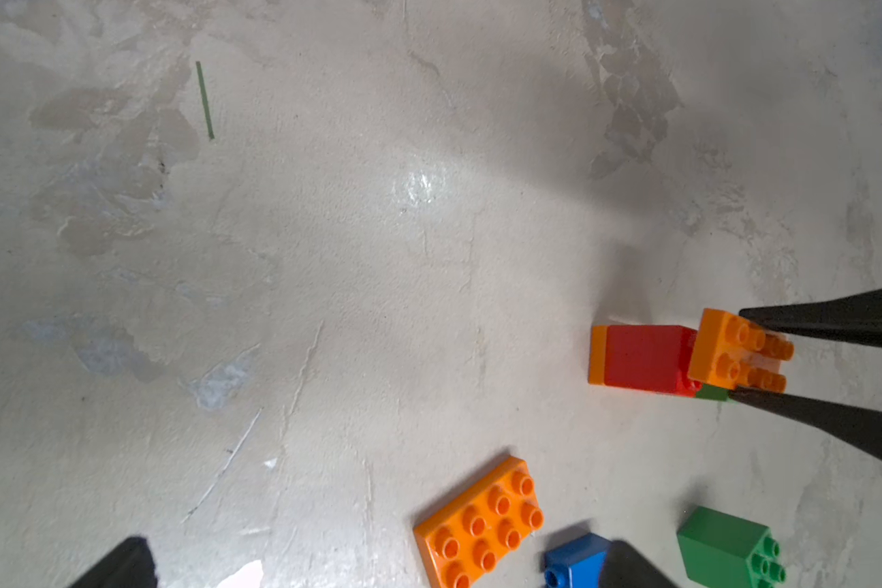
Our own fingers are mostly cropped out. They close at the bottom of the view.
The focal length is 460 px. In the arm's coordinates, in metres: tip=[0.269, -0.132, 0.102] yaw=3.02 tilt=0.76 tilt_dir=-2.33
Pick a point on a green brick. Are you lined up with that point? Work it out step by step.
Green brick: at (711, 392)
Going straight down, the gripper lands at: (267, 476)
Gap right in the picture ≈ 0.209 m
Gap up in the picture ≈ 0.024 m
Picture right, in the arm's axes = (cos(yaw), sin(yaw)) = (cos(3.02), sin(3.02)) = (-0.993, 0.121)
Picture up, in the arm's axes = (-sin(yaw), cos(yaw)) = (-0.121, -0.993)
Move = gap right × picture right + gap up × picture up = 0.209 × (-0.993, 0.121) + 0.024 × (-0.121, -0.993) = (-0.210, 0.001) m
Target = tip + move = (0.269, -0.132) + (-0.210, 0.001) = (0.059, -0.131) m
Distance to move = √((-0.210)² + 0.001²) = 0.210 m
Lined up (within 0.02 m)? 0.210 ≥ 0.02, so no
